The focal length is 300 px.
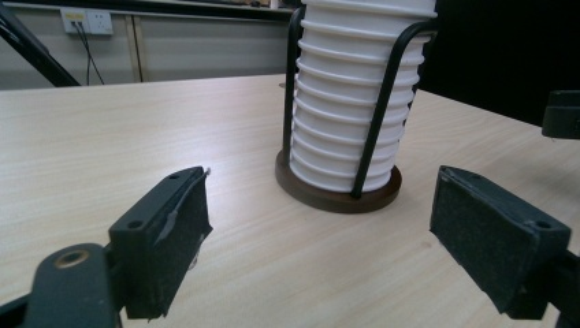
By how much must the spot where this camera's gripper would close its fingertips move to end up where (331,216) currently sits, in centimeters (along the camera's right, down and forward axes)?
(2.0, 3.0, 9.9)

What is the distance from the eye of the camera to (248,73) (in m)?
1.781

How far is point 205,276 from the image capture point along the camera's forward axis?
0.158 meters

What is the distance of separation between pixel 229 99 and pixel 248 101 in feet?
0.091

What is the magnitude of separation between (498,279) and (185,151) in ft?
0.846

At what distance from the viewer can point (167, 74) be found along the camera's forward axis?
1511 millimetres

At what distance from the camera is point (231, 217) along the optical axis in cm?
20.2

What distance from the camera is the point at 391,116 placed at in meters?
0.199

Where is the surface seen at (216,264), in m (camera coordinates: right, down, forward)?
(-0.041, 0.056, 0.166)

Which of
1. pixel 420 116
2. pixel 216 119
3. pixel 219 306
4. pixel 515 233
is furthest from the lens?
pixel 420 116

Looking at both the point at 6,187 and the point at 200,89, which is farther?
the point at 200,89

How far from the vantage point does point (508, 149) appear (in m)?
0.356

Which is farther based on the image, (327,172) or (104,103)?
(104,103)

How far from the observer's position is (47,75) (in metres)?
0.535

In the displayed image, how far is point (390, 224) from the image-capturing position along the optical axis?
0.210 m

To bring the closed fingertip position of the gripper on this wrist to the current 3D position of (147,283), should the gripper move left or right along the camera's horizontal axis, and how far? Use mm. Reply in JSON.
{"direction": "left", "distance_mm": 42}

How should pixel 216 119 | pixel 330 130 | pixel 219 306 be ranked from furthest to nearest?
pixel 216 119 > pixel 330 130 > pixel 219 306

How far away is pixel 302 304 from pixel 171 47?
158.9 cm

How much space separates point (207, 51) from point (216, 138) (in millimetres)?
1443

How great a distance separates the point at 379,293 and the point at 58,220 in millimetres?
198

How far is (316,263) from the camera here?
0.173 metres

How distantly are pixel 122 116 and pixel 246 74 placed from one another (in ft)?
5.013

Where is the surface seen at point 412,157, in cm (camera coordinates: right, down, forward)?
(12.8, -0.7, 31.1)

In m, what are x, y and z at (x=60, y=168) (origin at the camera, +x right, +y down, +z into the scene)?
(-0.183, 0.004, 0.234)

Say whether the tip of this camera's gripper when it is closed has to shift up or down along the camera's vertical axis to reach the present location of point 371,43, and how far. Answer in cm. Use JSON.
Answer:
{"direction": "up", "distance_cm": 7.7}

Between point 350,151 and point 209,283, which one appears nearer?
point 209,283

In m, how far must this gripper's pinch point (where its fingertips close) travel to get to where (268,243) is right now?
0.085
